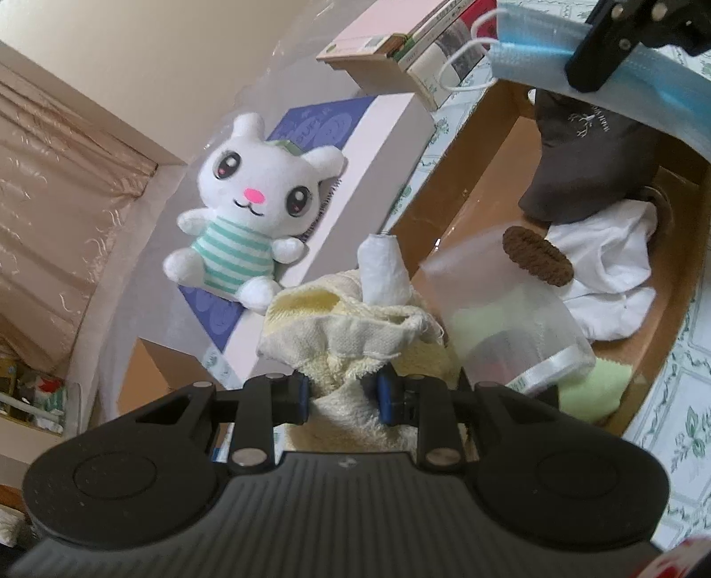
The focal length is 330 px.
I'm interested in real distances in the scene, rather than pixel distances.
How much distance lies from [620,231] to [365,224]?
0.235 metres

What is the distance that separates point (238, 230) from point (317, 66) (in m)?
0.586

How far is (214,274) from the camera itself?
28.5 cm

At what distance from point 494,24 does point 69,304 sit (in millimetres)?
2066

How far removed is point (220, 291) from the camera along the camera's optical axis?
0.299 meters

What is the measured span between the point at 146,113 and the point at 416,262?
3.331ft

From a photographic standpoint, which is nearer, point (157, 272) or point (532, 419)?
point (532, 419)

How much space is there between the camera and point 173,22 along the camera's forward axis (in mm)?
725

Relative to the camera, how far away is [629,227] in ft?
0.474

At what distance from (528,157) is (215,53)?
3.574 ft

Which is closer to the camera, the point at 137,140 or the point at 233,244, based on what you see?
the point at 233,244

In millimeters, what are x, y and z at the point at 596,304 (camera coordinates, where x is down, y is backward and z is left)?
(14, -162, -154)

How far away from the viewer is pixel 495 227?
0.258 metres

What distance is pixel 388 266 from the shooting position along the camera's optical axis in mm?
132

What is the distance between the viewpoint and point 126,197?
1.427 meters

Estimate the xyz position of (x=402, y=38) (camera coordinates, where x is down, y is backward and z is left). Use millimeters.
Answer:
(-280, -303, -65)

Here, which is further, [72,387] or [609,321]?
[72,387]

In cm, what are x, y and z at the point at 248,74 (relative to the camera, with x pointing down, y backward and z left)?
(-73.9, -97.8, 34.8)

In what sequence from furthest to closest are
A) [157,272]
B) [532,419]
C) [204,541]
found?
[157,272] > [532,419] > [204,541]

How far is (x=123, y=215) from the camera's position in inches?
57.04

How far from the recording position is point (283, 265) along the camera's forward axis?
0.323m

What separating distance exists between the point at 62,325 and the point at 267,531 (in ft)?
6.752

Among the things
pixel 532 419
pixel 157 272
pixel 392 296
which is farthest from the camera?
pixel 157 272
